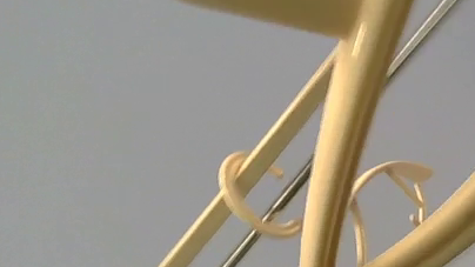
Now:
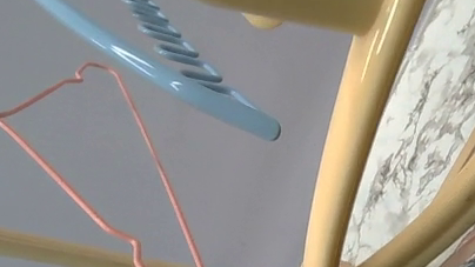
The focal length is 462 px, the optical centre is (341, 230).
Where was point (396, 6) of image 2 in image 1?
moved
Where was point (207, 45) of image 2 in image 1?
out of view
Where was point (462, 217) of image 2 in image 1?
moved
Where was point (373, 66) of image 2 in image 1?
moved
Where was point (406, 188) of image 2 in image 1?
out of view
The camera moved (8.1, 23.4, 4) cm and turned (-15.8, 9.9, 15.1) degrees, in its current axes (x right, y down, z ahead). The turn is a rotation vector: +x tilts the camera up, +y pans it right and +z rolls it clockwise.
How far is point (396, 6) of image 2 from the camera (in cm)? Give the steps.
In image 1: it moved, so can't triangulate
Estimated depth ≈ 6.0 cm
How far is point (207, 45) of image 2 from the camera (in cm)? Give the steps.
In image 1: out of view, so can't triangulate
Estimated depth ≈ 64.0 cm
